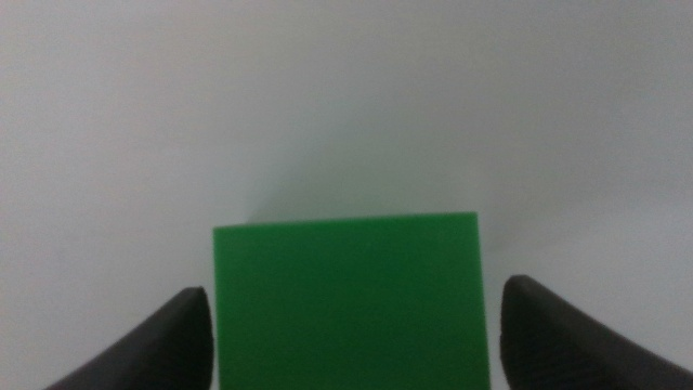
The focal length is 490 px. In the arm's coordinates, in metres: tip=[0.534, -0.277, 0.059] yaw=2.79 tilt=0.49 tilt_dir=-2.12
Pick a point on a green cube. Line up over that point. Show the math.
Green cube: at (347, 298)
Going straight down, the gripper lands at: (367, 315)
Offset right in the picture ~ -0.007 m
Offset up in the picture ~ 0.006 m
Picture right, in the arm's axes = (cos(yaw), sin(yaw)) = (cos(2.79), sin(2.79)) = (-0.939, 0.344)
Picture up, in the arm's axes = (-sin(yaw), cos(yaw)) = (-0.344, -0.939)
Move = offset right * picture right + offset up * picture up = -0.007 * (-0.939, 0.344) + 0.006 * (-0.344, -0.939) = (0.005, -0.008) m
Target = tip + move = (0.534, -0.277) + (0.005, -0.008) = (0.539, -0.285) m
Distance to move = sqrt(0.005**2 + (-0.008)**2) = 0.009 m
Lined up already (within 0.02 m)? 0.009 < 0.02, so yes
